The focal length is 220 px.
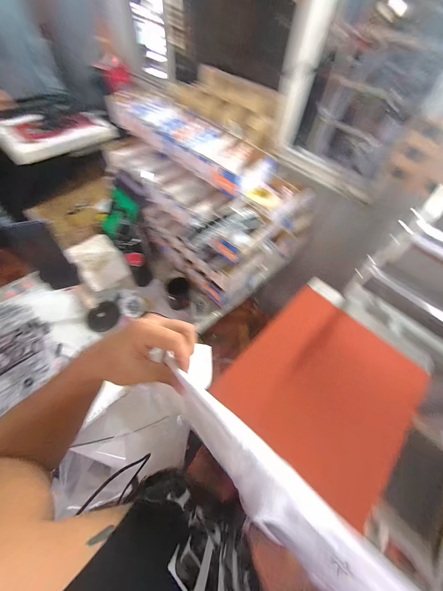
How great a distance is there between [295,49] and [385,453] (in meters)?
1.192

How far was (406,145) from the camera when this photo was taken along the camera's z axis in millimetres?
646

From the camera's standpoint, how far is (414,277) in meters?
0.758

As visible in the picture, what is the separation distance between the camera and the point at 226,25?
1367mm

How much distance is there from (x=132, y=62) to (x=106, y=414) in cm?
181.7

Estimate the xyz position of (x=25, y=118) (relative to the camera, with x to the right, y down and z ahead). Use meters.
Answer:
(-1.073, -0.970, 1.231)

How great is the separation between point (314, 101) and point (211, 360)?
99.4 centimetres

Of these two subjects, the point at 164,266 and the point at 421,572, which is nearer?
the point at 421,572

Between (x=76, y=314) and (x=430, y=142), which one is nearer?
(x=430, y=142)

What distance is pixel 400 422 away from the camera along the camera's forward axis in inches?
22.28

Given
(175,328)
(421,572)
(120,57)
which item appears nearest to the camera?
(175,328)

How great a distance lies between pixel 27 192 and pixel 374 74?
1.681 m

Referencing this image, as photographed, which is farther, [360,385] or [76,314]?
[76,314]

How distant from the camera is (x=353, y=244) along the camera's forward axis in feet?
2.737

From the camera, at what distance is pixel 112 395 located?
0.641 metres

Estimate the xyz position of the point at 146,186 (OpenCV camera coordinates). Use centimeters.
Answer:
(-23.0, -33.4, 68.9)

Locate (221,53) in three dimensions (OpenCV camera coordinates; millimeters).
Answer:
(-3, -1575, 1464)

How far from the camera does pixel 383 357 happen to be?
2.081ft

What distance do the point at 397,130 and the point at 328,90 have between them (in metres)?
0.302

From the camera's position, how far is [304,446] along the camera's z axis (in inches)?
28.94

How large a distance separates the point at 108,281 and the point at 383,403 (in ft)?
3.119

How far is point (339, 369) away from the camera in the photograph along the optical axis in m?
0.731

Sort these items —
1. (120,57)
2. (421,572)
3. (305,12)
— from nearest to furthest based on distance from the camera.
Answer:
(421,572), (305,12), (120,57)
